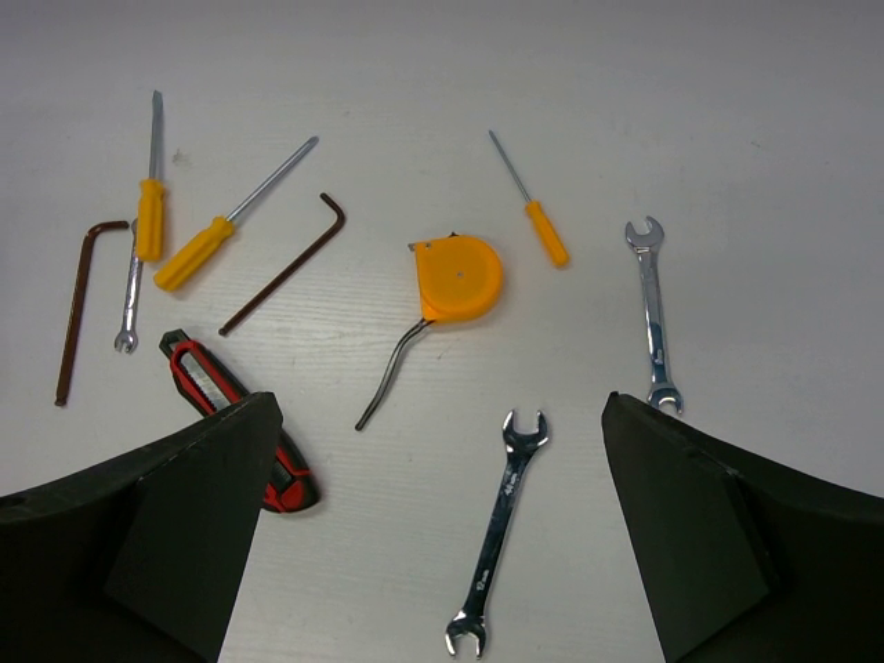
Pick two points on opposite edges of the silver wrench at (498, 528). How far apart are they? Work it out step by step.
True span ≈ 12.0 cm
Edge pixels: (469, 633), (525, 433)
Span in pixels = √((525 - 469)² + (633 - 433)²) = 208 px
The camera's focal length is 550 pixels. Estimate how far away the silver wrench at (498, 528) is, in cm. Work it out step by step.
Distance from the camera = focal length × true span / span in pixels = 550 × 12.0 / 208 = 31.7 cm
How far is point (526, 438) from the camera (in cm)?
33.8
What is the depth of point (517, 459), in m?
0.34
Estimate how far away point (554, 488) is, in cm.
33.0
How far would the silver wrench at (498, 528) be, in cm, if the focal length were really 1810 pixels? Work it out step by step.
Distance from the camera = focal length × true span / span in pixels = 1810 × 12.0 / 208 = 104.4 cm
